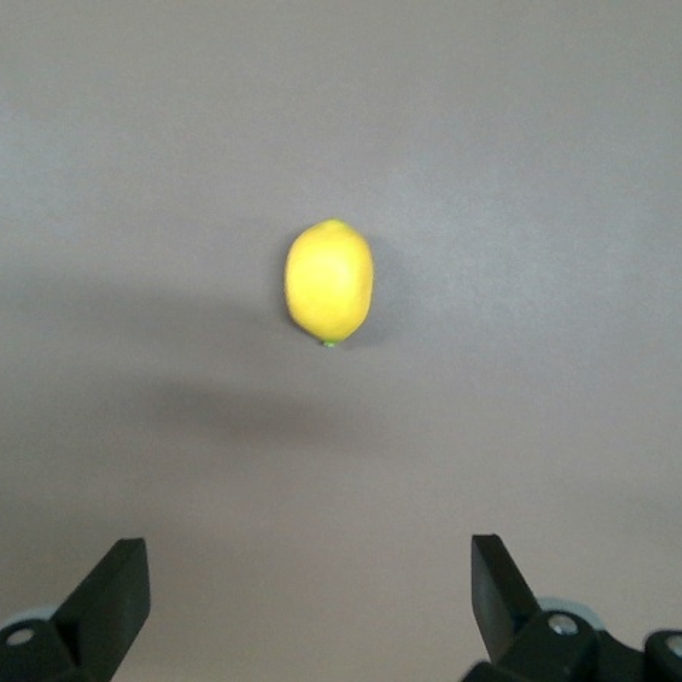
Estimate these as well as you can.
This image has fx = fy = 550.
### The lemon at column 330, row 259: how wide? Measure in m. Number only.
0.059

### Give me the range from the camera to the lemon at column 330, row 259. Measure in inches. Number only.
14.5

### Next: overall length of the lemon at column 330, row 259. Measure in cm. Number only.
8.7

